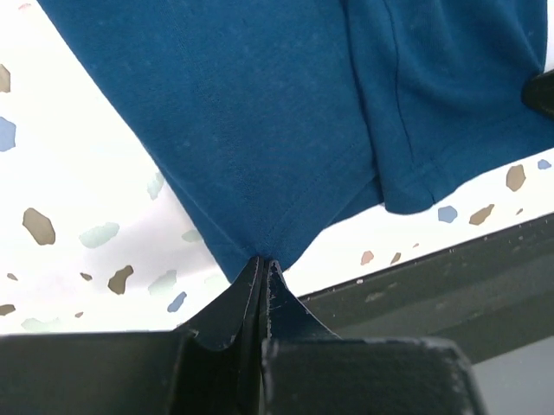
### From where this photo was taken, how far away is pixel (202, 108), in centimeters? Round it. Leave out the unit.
16

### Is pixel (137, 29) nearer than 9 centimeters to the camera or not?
No.

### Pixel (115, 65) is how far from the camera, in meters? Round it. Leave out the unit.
0.14

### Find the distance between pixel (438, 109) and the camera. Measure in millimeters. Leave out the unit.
174

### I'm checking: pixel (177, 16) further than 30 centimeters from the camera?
No.

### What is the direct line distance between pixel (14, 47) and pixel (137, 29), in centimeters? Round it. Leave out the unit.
5

